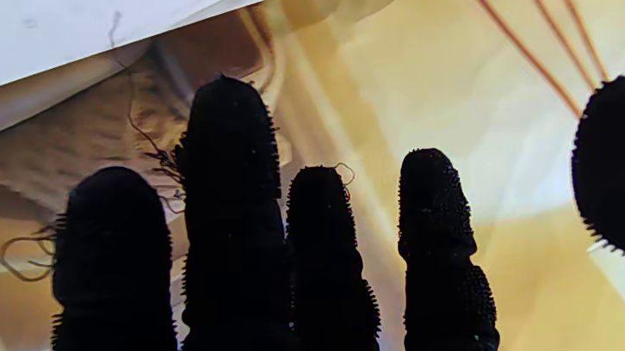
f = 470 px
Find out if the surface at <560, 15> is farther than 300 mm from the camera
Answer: Yes
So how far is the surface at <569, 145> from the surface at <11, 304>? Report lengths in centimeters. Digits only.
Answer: 63
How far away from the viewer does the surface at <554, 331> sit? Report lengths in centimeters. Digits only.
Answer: 51
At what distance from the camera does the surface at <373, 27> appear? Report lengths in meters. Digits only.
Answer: 0.56
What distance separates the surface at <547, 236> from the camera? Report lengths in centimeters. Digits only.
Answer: 53
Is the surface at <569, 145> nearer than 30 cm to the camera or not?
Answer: No
